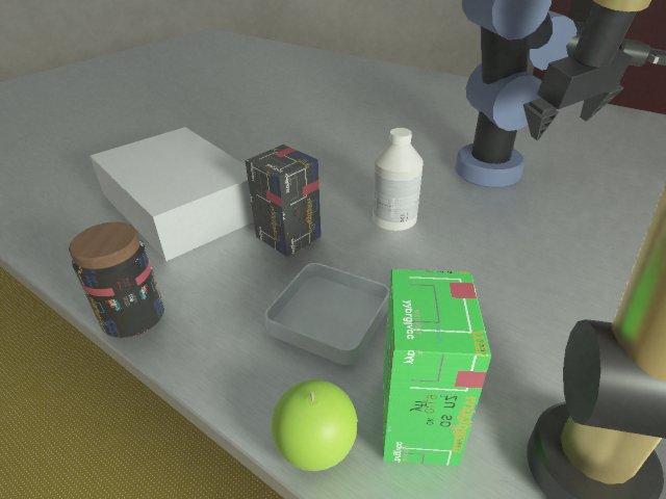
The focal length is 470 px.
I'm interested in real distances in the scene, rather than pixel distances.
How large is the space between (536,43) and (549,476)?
26.86 inches

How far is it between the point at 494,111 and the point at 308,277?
0.39 meters

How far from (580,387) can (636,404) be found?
0.04 meters

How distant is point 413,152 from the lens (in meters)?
0.66

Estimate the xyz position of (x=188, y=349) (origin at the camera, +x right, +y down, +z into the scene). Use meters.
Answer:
(-0.165, 0.115, 0.536)

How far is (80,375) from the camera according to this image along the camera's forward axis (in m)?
1.39

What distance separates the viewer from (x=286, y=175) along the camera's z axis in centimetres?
59.7

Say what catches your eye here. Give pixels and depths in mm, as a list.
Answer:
- box (176, 189): 675 mm
- tray (328, 312): 576 mm

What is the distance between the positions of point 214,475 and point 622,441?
3.388 feet

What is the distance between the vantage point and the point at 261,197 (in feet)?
2.11

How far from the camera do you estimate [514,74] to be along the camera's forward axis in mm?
712

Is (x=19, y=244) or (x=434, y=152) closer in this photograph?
(x=19, y=244)

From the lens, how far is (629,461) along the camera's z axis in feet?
1.16

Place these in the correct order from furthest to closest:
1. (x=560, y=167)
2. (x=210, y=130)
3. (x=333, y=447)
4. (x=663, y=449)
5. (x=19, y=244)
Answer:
1. (x=210, y=130)
2. (x=560, y=167)
3. (x=19, y=244)
4. (x=663, y=449)
5. (x=333, y=447)

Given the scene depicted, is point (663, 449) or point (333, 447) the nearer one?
point (333, 447)

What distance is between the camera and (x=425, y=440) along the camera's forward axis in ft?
1.32

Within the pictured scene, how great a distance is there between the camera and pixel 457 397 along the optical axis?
0.36 meters

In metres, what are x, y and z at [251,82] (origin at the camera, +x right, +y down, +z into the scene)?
(-0.222, -0.455, 1.279)
